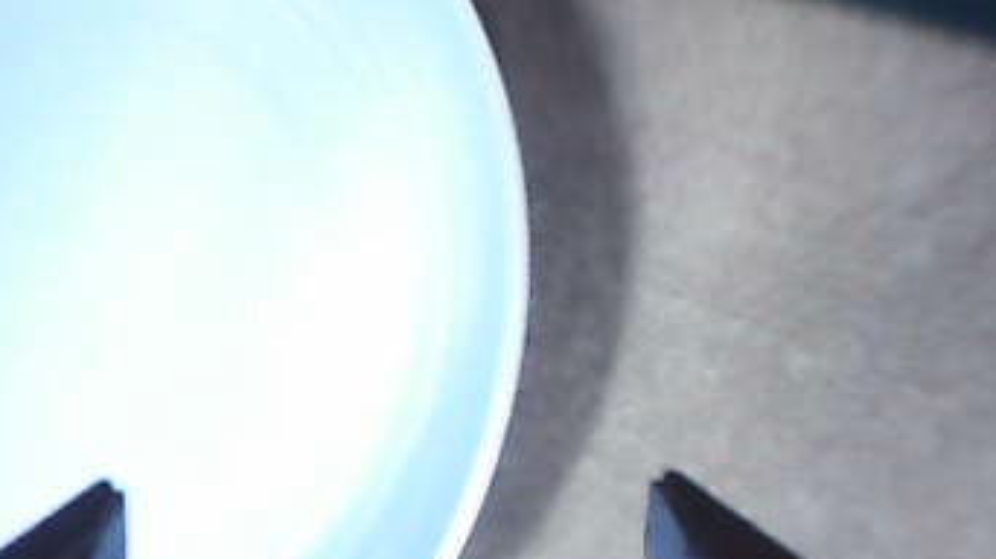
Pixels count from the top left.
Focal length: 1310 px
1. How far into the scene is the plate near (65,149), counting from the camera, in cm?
About 27.2 centimetres
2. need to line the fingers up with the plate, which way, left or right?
Left
